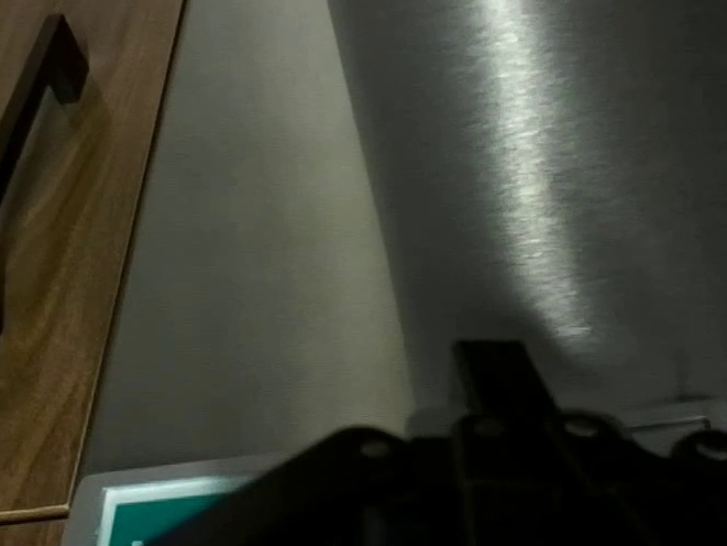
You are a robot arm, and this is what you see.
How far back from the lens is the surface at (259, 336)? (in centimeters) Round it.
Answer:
The depth is 26 cm.
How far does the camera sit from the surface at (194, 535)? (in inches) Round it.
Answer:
About 4 in.
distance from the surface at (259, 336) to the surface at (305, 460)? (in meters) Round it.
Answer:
Approximately 0.15 m.
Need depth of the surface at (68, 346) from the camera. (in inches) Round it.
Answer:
It's roughly 12 in from the lens.
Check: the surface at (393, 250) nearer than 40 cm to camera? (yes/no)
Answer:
Yes
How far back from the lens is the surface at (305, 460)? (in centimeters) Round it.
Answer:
Approximately 12 cm.
